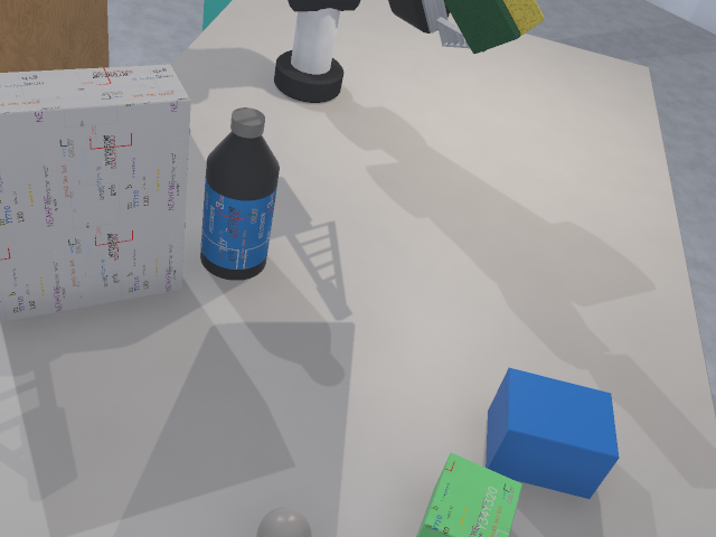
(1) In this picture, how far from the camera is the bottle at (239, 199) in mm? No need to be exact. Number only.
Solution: 697
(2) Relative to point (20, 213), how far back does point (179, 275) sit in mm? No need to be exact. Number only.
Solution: 122
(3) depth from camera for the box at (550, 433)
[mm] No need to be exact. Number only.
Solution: 612
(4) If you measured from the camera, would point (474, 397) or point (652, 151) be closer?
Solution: point (474, 397)
